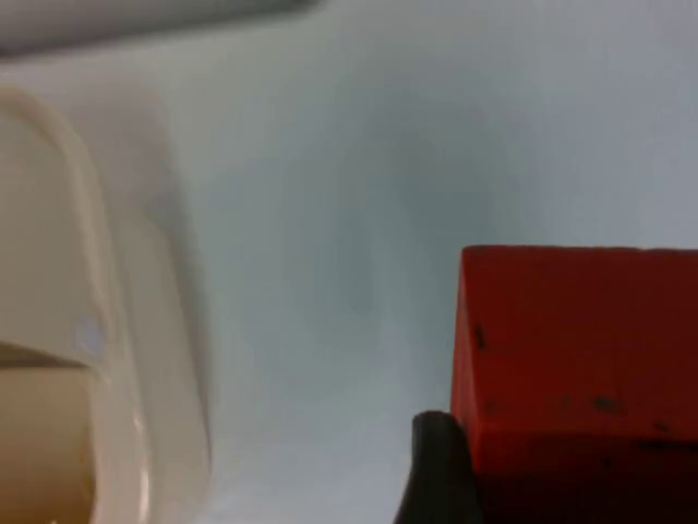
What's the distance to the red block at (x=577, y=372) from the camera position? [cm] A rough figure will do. 11
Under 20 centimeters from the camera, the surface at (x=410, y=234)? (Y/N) N.
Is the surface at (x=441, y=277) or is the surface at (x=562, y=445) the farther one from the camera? surface at (x=441, y=277)
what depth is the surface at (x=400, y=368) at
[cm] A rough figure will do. 42
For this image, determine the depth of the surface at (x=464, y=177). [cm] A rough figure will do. 43
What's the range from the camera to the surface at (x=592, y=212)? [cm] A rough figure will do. 42
